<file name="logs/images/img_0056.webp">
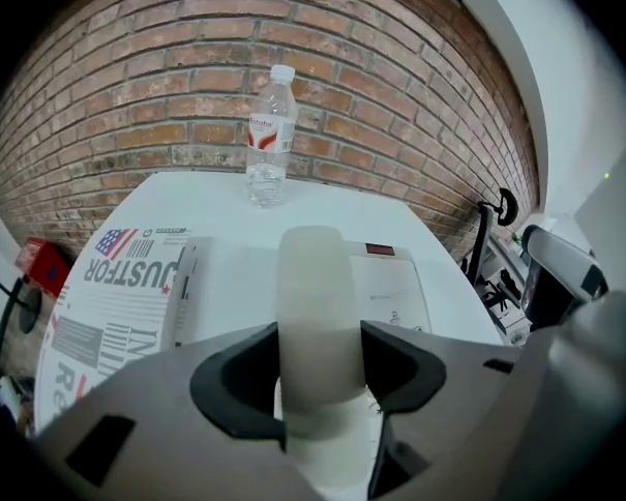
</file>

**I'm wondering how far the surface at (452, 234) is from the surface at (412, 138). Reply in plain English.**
Best guess: 29.9 inches.

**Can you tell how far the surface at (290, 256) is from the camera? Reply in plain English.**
4.3 inches or so.

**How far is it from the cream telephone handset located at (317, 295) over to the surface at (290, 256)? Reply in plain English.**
Close to 1.3 inches.

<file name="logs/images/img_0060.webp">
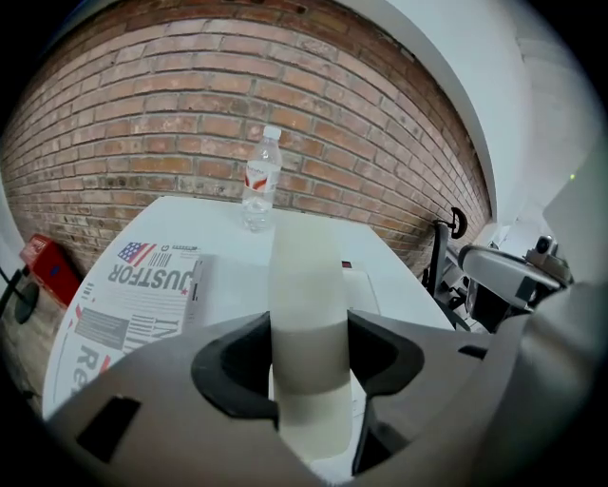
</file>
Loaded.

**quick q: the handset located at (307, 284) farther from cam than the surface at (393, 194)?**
No

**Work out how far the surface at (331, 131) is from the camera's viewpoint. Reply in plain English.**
Roughly 14.2 inches.

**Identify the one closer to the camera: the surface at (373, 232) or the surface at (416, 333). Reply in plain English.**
The surface at (416, 333) sits closer.

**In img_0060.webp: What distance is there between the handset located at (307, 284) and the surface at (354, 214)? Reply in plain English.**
roughly 21.3 inches

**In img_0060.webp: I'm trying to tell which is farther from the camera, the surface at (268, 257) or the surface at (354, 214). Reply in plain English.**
Probably the surface at (354, 214).

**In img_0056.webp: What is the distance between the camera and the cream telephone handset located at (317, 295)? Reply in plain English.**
The depth is 3.8 inches.

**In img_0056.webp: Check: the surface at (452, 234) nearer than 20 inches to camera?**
No

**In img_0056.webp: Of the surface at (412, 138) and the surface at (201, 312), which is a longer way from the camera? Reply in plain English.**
the surface at (412, 138)

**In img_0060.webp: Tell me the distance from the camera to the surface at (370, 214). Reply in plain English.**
Around 23.5 inches.

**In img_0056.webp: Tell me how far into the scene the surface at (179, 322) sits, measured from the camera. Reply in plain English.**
It's roughly 4.9 inches from the lens.

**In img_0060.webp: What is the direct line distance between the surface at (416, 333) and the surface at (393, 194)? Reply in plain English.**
Around 25.9 inches, point to point.

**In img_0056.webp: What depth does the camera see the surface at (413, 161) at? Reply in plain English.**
16.2 inches.

